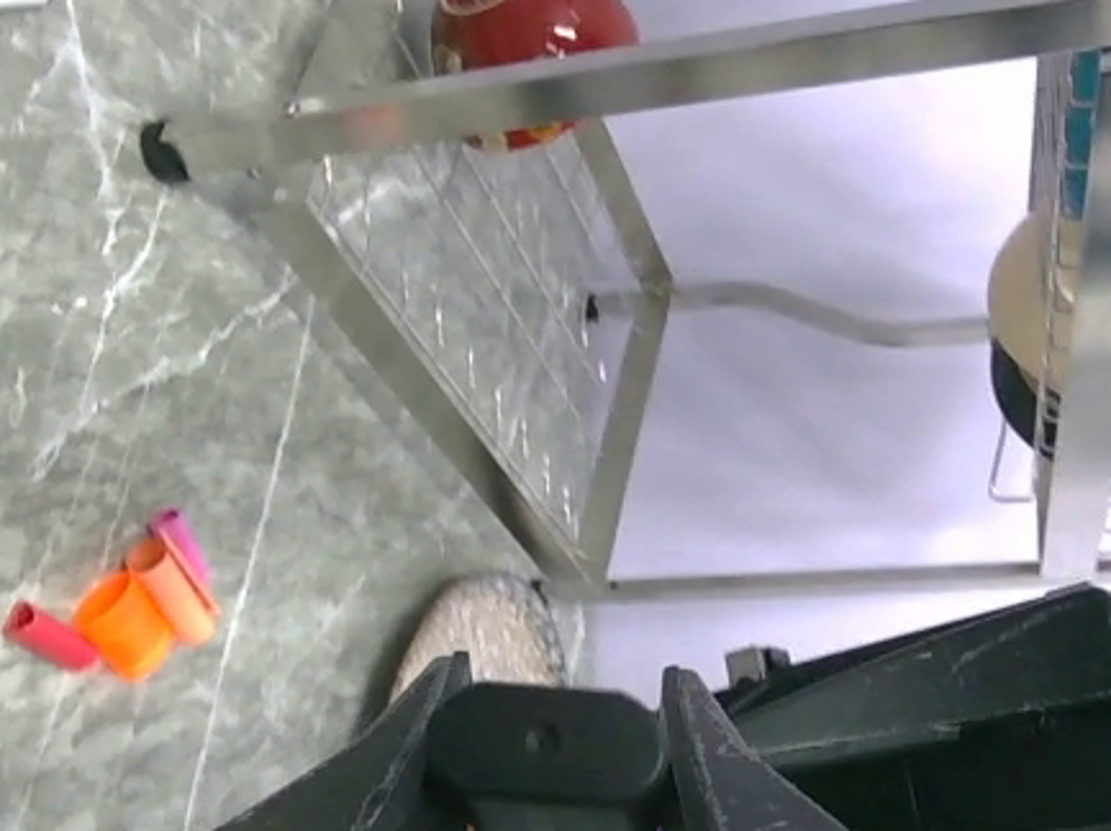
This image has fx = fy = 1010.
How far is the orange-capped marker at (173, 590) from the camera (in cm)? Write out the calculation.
Actual size: about 4.3 cm
Opposite edges: (138, 542), (207, 637)
Size in pixels = sqrt((207 - 138)^2 + (637 - 542)^2) = 117 px
Distance from the camera = focal length * actual size / size in pixels = 1010 * 4.3 / 117 = 37.1 cm
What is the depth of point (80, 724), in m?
0.352
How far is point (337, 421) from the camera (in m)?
0.499
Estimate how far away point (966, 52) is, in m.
0.309
